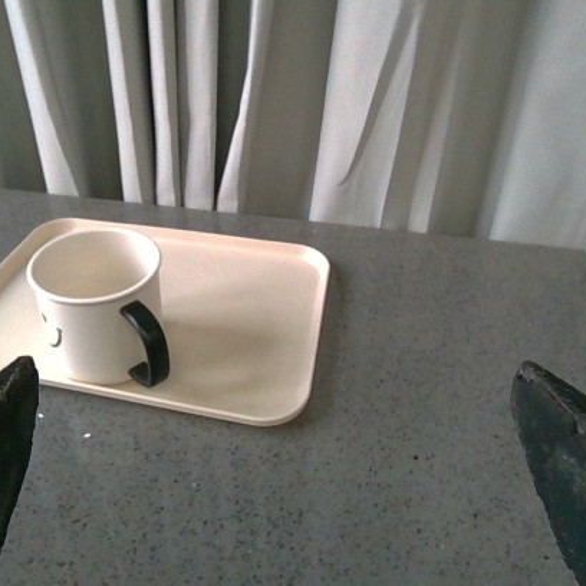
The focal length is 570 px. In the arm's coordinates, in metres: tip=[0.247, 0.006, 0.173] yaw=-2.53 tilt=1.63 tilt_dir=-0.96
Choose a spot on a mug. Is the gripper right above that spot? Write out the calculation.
Mug: pixel (92, 277)
Where the gripper would land: below the picture
Offset right in the picture ≈ -0.123 m
Offset up in the picture ≈ 0.326 m
Picture right, in the arm's axes = (cos(yaw), sin(yaw)) = (cos(-2.53), sin(-2.53)) = (-0.819, -0.574)
Picture up, in the arm's axes = (-sin(yaw), cos(yaw)) = (0.574, -0.819)
Move = offset right * picture right + offset up * picture up = -0.123 * (-0.819, -0.574) + 0.326 * (0.574, -0.819) = (0.288, -0.196) m
New position = tip + move = (0.247, 0.006) + (0.288, -0.196) = (0.535, -0.190) m
Distance to move = sqrt(0.288^2 + (-0.196)^2) = 0.348 m
Lined up (within 0.02 m)? 0.348 >= 0.02, so no
